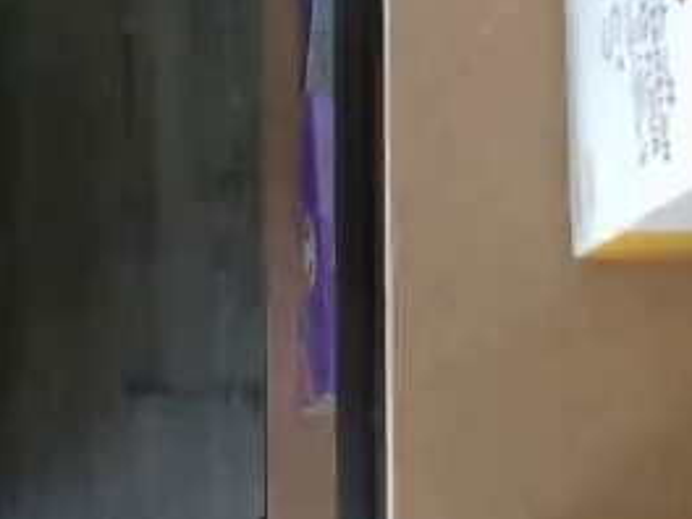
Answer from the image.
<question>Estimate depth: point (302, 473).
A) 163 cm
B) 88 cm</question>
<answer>B</answer>
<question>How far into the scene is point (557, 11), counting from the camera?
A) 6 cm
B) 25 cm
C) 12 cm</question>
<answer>B</answer>
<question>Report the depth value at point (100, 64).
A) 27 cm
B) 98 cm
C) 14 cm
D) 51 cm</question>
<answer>B</answer>
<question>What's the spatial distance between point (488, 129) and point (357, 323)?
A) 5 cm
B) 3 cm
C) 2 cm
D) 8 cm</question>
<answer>A</answer>
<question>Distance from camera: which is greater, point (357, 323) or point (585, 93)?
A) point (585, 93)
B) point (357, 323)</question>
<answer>B</answer>
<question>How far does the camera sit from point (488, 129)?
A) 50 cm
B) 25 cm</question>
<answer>B</answer>
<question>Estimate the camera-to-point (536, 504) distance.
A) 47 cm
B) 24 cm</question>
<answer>B</answer>
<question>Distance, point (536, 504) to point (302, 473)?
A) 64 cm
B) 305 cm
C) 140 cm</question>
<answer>A</answer>
